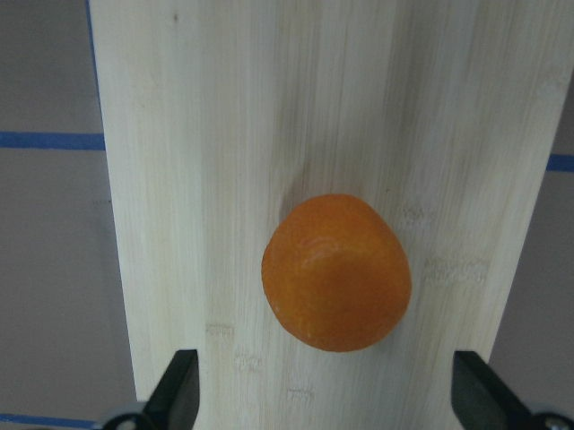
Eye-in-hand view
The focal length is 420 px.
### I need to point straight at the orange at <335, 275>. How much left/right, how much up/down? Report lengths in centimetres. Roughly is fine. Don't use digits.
right: one centimetre, then up: three centimetres

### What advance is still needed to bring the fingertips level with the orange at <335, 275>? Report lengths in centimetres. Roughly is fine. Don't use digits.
three centimetres

